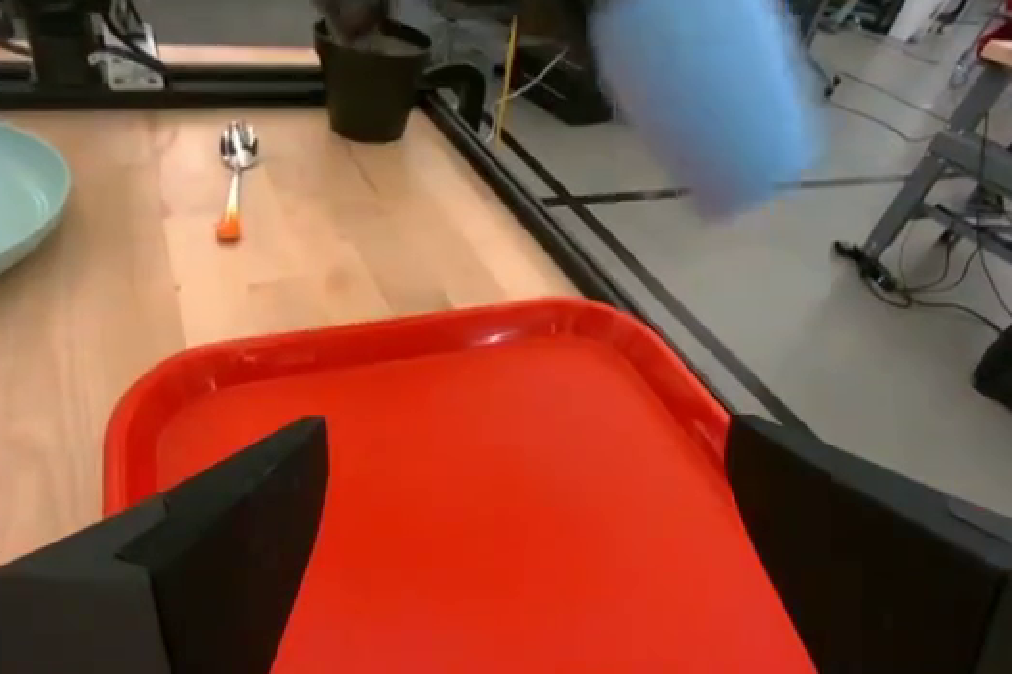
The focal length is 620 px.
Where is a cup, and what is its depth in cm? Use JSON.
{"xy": [375, 68], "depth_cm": 58.8}
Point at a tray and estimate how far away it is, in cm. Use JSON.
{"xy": [532, 550], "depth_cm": 32.1}
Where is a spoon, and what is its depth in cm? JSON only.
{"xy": [239, 141], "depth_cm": 56.6}
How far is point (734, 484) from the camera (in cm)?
10.4
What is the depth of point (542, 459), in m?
0.368
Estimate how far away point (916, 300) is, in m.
2.363
